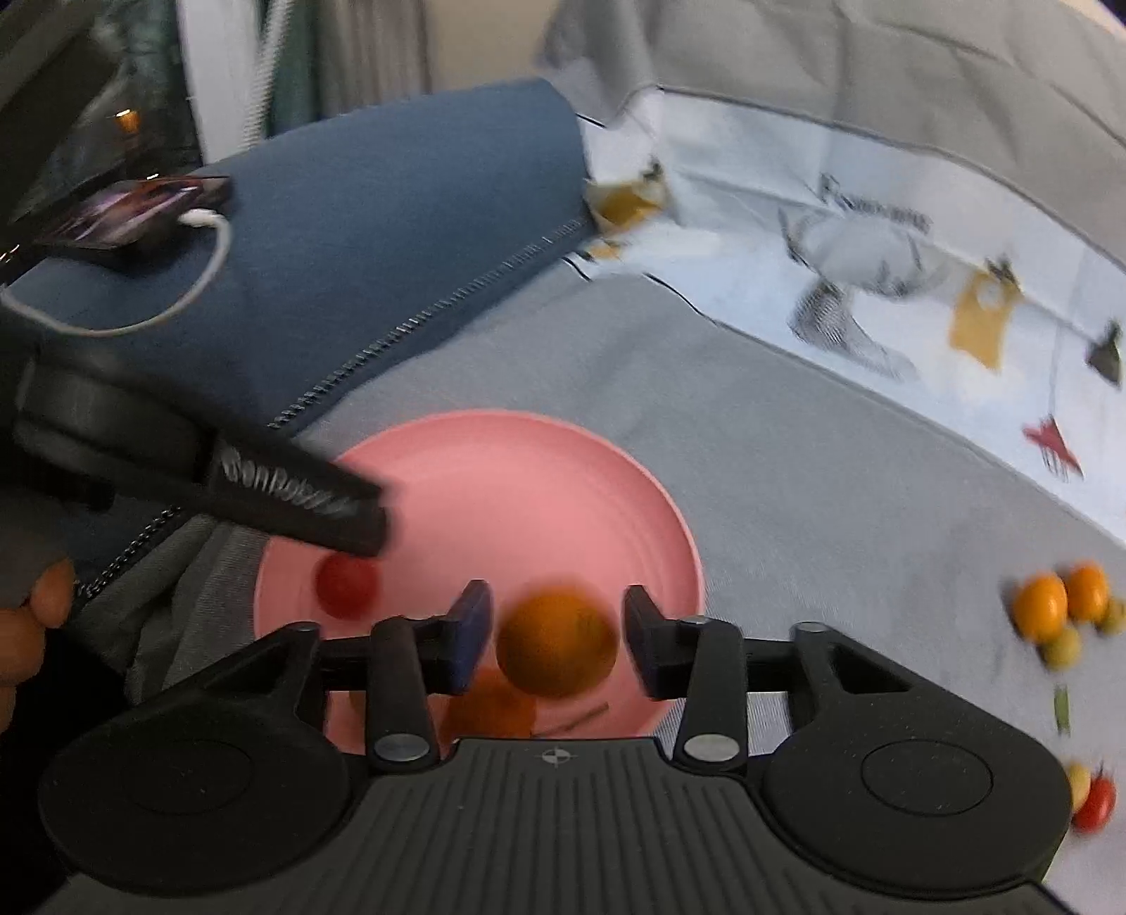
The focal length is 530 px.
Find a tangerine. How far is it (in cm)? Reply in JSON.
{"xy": [557, 643], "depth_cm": 11.7}
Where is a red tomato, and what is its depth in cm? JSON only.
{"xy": [345, 583], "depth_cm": 21.1}
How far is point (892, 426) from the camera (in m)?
0.32
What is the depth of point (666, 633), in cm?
10.2
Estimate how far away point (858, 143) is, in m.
0.36
